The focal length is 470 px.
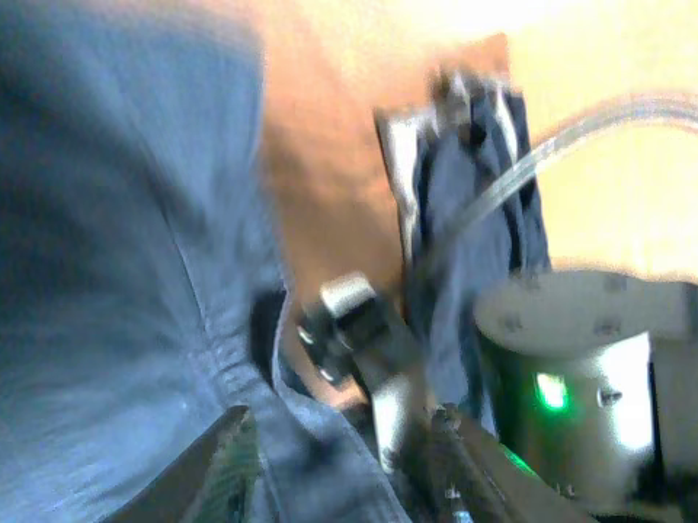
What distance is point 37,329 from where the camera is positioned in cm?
20.1

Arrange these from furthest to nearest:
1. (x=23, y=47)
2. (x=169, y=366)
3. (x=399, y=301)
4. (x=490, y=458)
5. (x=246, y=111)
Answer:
(x=399, y=301) → (x=246, y=111) → (x=169, y=366) → (x=23, y=47) → (x=490, y=458)

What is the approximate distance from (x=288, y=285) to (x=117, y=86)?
15.9cm

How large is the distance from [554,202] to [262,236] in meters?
0.63

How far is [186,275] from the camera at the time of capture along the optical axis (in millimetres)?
268

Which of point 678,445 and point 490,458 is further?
point 678,445

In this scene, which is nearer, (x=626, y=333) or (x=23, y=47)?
(x=626, y=333)

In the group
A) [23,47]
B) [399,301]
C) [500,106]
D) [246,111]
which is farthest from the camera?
[500,106]

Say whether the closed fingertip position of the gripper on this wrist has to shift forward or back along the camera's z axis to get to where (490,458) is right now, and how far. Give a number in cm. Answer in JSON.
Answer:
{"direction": "back", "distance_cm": 2.4}

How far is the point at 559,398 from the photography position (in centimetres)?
12.9

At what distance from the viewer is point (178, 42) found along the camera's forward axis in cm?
27.3

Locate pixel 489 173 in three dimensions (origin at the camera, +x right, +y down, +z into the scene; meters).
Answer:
(0.157, -0.099, 0.531)

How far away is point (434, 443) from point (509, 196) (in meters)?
0.52

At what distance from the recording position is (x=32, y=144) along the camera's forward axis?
207mm

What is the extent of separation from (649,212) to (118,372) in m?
0.76

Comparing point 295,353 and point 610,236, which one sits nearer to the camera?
point 295,353

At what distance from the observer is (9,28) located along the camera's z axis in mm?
201

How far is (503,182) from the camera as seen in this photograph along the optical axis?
54.1cm

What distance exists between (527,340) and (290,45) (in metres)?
0.31

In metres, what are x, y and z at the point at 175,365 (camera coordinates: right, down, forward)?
(-0.094, 0.056, 0.254)

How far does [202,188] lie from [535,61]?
2.419 ft

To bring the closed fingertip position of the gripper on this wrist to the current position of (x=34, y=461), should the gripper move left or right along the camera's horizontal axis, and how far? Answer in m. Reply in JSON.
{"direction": "left", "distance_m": 0.130}

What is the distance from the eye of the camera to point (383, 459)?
201 millimetres

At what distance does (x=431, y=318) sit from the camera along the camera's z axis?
0.44 meters

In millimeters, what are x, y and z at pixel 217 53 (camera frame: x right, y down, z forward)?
(-83, -132, 297)

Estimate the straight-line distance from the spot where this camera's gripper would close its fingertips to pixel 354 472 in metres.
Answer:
0.13

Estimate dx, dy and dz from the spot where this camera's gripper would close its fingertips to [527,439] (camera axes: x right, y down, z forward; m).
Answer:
(0.055, 0.020, 0.047)
